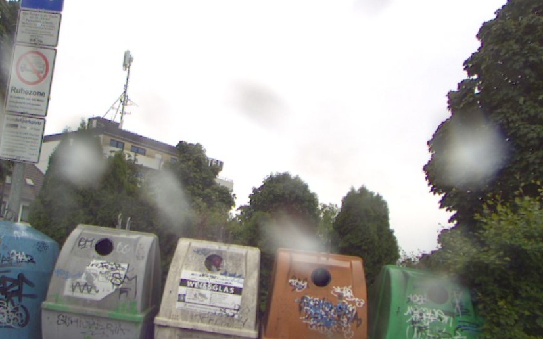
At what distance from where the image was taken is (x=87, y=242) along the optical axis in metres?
6.44

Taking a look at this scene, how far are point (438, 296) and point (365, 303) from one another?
1593 mm

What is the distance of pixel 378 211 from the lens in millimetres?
8514

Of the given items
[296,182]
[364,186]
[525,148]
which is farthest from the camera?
[296,182]

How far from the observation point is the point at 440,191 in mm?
12121

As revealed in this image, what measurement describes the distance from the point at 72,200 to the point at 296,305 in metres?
3.71

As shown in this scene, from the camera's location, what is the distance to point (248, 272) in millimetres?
6465

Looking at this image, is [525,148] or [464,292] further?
[525,148]

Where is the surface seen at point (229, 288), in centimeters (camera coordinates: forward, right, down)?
(633, -41, 113)

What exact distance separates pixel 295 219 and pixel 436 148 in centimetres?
3858

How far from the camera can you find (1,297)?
639cm

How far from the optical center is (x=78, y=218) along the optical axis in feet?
27.2

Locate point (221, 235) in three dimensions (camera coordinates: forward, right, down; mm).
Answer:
(8605, -662, 850)

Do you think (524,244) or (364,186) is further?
(364,186)

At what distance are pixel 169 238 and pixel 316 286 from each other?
284 centimetres

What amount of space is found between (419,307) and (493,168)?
16.0 feet

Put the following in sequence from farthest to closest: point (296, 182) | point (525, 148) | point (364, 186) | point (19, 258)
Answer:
point (296, 182) → point (525, 148) → point (364, 186) → point (19, 258)

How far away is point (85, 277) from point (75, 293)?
7.2 inches

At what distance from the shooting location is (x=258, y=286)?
20.9ft

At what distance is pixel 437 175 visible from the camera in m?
11.6

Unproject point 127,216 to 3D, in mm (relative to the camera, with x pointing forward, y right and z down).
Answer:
(8384, -1891, 585)

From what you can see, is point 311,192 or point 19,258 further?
point 311,192

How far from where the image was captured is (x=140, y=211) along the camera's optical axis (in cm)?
837
